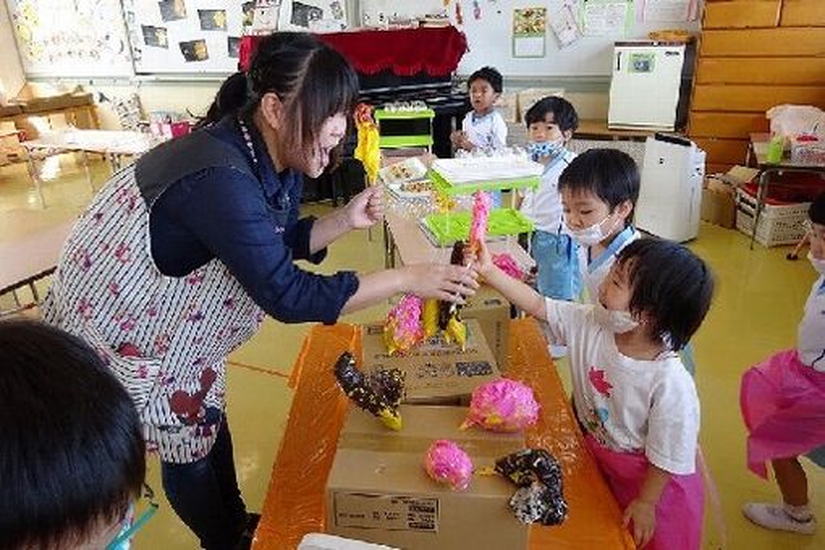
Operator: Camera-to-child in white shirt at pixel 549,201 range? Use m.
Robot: 2.91 m
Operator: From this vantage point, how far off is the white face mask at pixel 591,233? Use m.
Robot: 2.20 m
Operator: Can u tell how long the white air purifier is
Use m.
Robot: 0.51 m
